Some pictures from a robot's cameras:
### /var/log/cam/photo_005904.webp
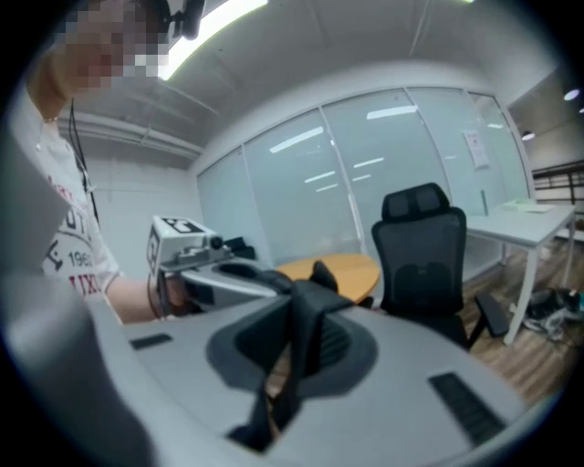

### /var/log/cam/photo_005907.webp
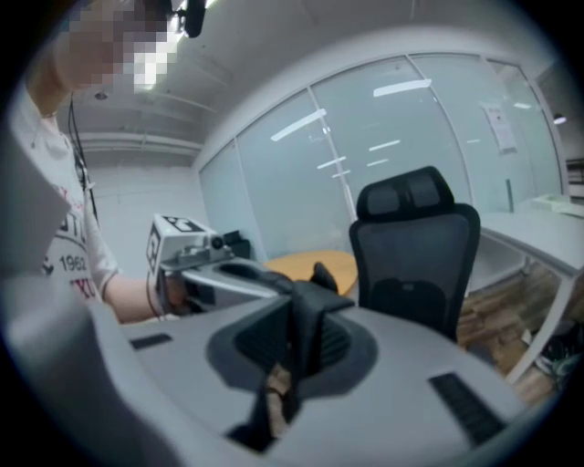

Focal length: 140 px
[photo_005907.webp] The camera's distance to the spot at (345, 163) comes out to 1.04 meters.
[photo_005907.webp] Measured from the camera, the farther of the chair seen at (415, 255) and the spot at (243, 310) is the chair seen at (415, 255).
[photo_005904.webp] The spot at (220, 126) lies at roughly 1.70 meters from the camera.
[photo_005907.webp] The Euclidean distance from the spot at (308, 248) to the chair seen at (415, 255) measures 0.98 meters.
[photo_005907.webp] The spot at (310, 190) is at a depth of 1.23 meters.
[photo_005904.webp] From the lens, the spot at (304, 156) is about 1.36 meters away.
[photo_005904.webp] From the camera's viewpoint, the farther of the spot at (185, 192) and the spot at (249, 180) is the spot at (185, 192).
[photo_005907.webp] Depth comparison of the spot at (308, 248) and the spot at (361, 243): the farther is the spot at (308, 248).
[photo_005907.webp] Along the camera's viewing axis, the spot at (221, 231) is 1.96 meters out.
